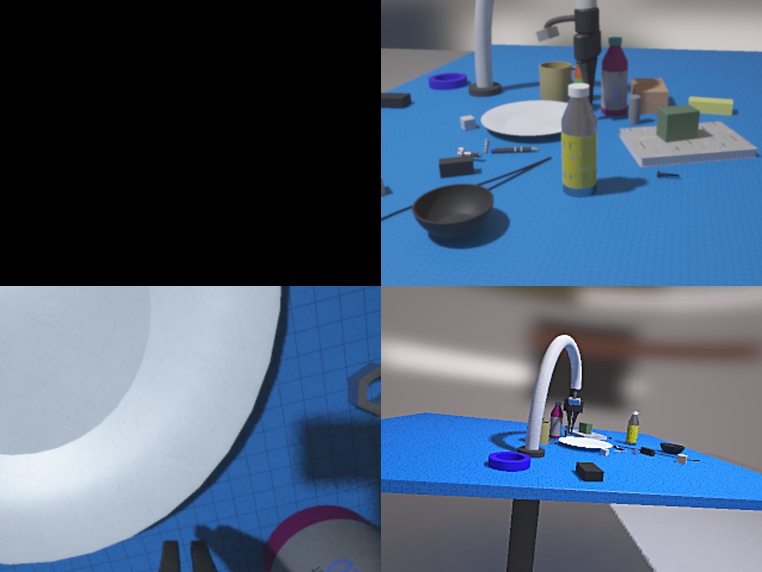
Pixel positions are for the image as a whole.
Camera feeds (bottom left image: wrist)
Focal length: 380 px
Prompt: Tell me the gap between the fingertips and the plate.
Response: 3.7 inches

